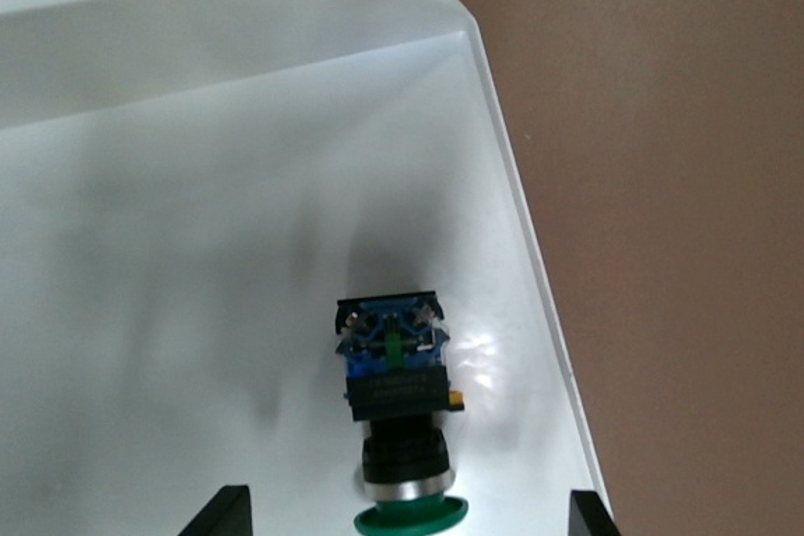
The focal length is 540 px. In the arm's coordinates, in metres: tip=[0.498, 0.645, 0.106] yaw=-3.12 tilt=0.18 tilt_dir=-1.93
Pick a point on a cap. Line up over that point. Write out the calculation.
Cap: pixel (411, 518)
Spot straight below the gripper: (414, 486)
Error right in the picture ≈ -0.001 m
Error up in the picture ≈ -0.012 m
Picture right, in the arm's axes = (cos(yaw), sin(yaw)) = (cos(-3.12), sin(-3.12)) = (-1.000, -0.022)
Picture up, in the arm's axes = (-sin(yaw), cos(yaw)) = (0.022, -1.000)
Move = error right × picture right + error up × picture up = -0.001 × (-1.000, -0.022) + (-0.012) × (0.022, -1.000) = (0.001, 0.012) m
Target = tip + move = (0.498, 0.645) + (0.001, 0.012) = (0.499, 0.657) m
Distance to move = √(0.001² + 0.012²) = 0.012 m
Lined up to begin with (within 0.02 m)? 0.012 < 0.02, so yes
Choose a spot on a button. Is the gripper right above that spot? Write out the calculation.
Button: pixel (397, 402)
Spot straight below the gripper: (414, 486)
Error right in the picture ≈ -0.005 m
Error up in the picture ≈ 0.028 m
Picture right, in the arm's axes = (cos(yaw), sin(yaw)) = (cos(-3.12), sin(-3.12)) = (-1.000, -0.022)
Picture up, in the arm's axes = (-sin(yaw), cos(yaw)) = (0.022, -1.000)
Move = error right × picture right + error up × picture up = -0.005 × (-1.000, -0.022) + 0.028 × (0.022, -1.000) = (0.006, -0.028) m
Target = tip + move = (0.498, 0.645) + (0.006, -0.028) = (0.504, 0.617) m
Distance to move = √(0.006² + (-0.028)²) = 0.029 m
Lined up (within 0.02 m)? 0.029 ≥ 0.02, so no
